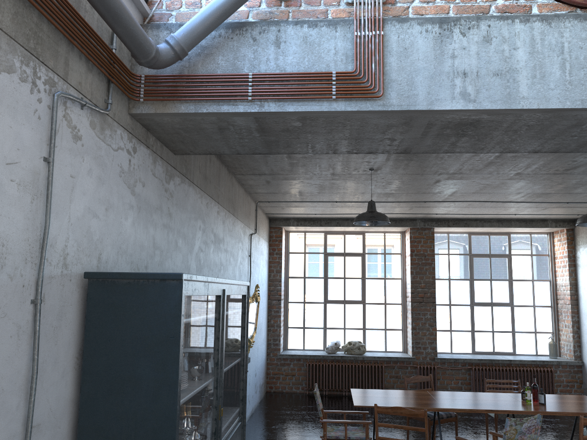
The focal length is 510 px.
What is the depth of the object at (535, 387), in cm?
634.3
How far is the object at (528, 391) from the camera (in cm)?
630.5
